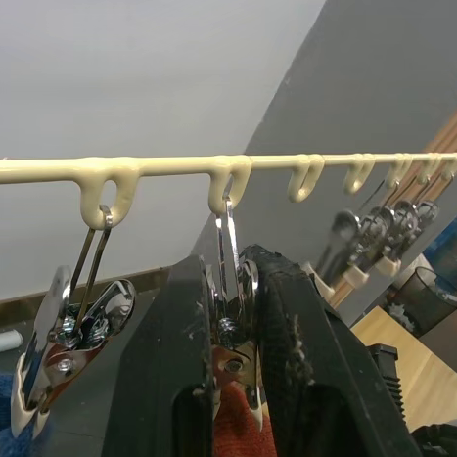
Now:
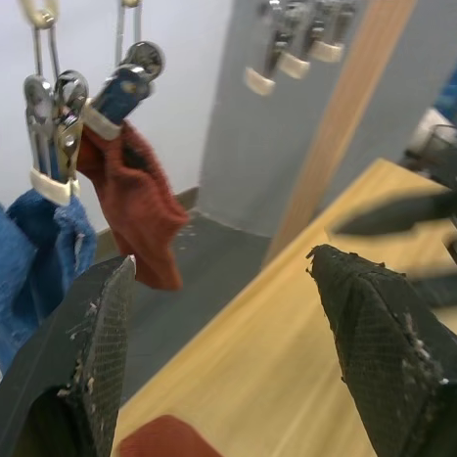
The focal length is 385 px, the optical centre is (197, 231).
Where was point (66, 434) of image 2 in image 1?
on the gripper
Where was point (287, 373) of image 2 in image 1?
out of view
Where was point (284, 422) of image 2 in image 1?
out of view
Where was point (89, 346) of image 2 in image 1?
on the gripper
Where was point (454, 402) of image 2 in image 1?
on the gripper
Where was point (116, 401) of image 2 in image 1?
on the gripper
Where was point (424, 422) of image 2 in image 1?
on the gripper
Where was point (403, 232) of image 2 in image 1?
out of view
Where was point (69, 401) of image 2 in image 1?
on the gripper
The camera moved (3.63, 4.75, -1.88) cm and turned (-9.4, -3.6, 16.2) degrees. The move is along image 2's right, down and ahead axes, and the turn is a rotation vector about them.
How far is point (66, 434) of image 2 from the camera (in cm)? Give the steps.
Same point in image 1: it moves with the camera, so can't triangulate
Depth ≈ 6.0 cm
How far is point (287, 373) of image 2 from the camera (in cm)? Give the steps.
Same point in image 1: out of view, so can't triangulate
Depth ≈ 28.8 cm
